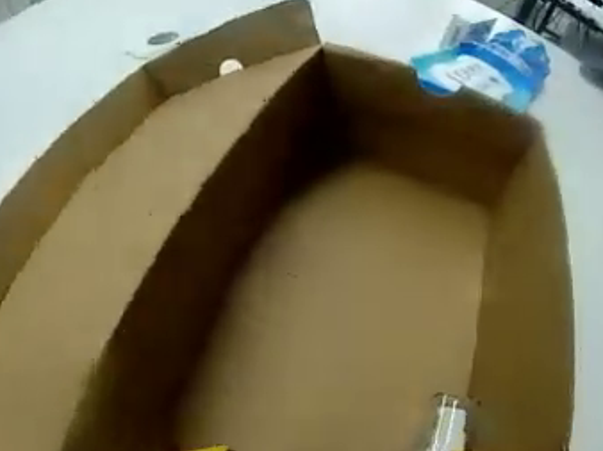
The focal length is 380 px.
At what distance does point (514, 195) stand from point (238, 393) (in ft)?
0.681

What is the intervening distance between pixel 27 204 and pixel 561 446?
1.006 ft

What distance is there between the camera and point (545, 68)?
40.0 cm

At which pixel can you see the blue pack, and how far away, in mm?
(479,72), 348 mm

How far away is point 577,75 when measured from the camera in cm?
53.4

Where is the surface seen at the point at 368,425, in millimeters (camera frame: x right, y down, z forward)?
(32, 99, 167)

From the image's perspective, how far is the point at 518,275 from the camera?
17.9 cm

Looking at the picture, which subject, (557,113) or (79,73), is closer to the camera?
(79,73)

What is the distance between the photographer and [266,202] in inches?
8.69

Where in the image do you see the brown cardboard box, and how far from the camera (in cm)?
(288, 298), 20.8 cm

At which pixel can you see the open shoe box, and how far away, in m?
(339, 298), 0.210 m

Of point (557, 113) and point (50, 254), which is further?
point (557, 113)

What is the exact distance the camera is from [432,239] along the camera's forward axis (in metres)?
0.242

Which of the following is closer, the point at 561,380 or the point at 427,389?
the point at 561,380

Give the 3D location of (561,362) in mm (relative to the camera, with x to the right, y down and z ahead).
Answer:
(99, 50, 111)

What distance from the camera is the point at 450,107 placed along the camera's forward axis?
22.0 centimetres

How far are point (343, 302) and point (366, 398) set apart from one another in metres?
0.057

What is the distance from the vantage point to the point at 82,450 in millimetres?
86

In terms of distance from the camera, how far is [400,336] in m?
0.198

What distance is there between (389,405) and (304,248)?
0.105m
